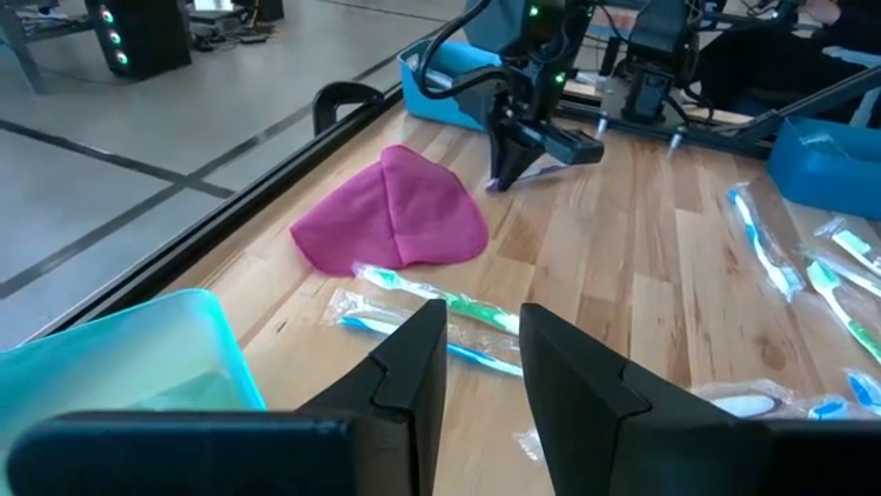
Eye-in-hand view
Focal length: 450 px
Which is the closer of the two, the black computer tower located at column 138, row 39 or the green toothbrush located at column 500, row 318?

the green toothbrush

